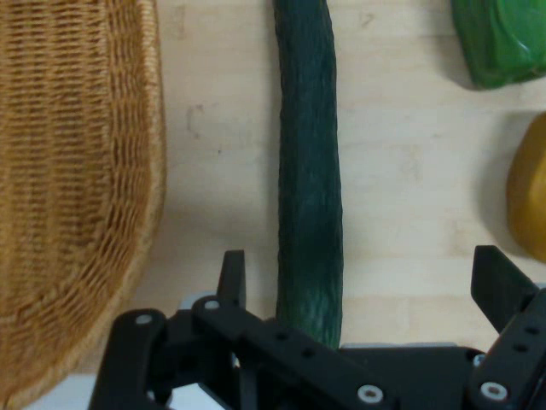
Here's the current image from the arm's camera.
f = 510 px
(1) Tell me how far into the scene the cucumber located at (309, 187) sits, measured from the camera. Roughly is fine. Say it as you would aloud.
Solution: two hundred ninety-nine millimetres
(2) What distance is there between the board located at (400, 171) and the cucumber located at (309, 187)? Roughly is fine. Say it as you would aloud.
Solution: seventy-five millimetres
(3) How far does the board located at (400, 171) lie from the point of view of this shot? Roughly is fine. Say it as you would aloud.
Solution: three hundred thirty-nine millimetres
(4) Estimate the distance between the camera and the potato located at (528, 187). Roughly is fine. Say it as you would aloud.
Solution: two hundred ninety-seven millimetres
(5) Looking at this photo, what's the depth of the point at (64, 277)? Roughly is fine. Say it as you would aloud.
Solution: three hundred twenty-four millimetres
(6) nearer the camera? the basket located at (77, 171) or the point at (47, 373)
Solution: the point at (47, 373)
